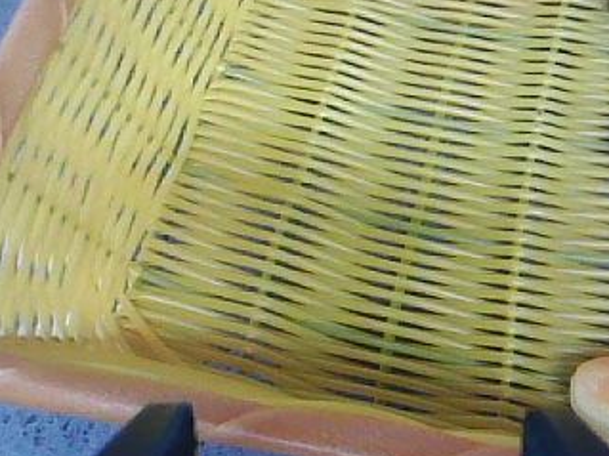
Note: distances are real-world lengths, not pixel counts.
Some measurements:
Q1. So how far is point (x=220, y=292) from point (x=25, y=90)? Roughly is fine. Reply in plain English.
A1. The distance from point (x=220, y=292) to point (x=25, y=90) is 3 in.

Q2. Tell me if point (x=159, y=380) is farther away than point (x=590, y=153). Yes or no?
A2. No

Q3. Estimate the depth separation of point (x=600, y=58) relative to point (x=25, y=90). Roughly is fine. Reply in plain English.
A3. Compared with point (x=25, y=90), point (x=600, y=58) is farther from the lens by 3 in.

